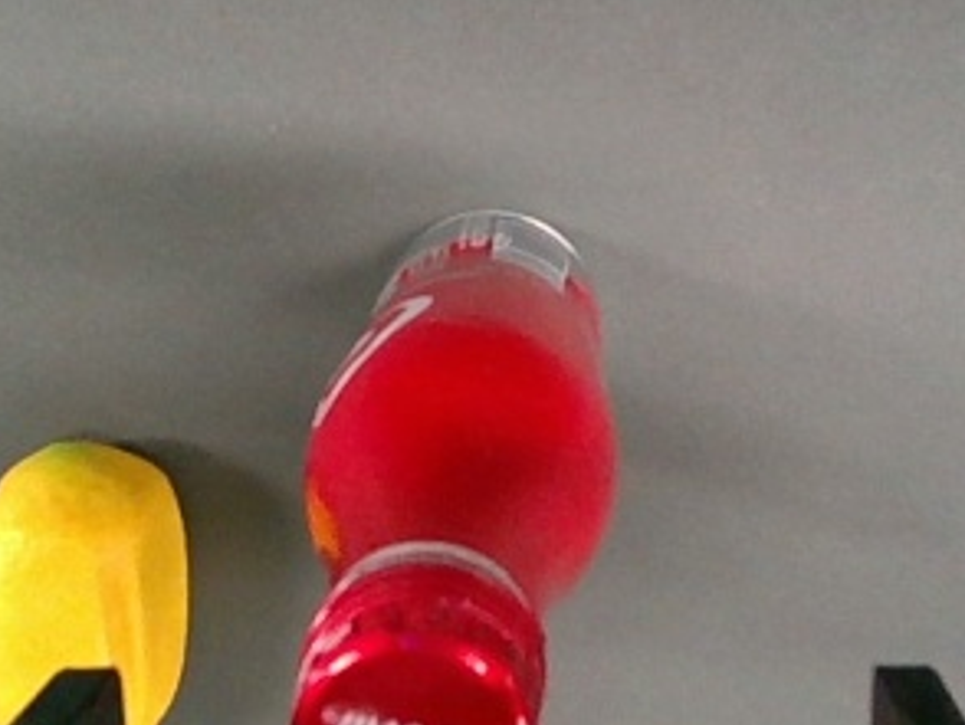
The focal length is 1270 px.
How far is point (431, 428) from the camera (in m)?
0.176
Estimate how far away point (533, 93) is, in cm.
29.7
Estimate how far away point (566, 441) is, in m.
0.182
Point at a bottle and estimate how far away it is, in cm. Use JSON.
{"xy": [464, 421], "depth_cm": 17.7}
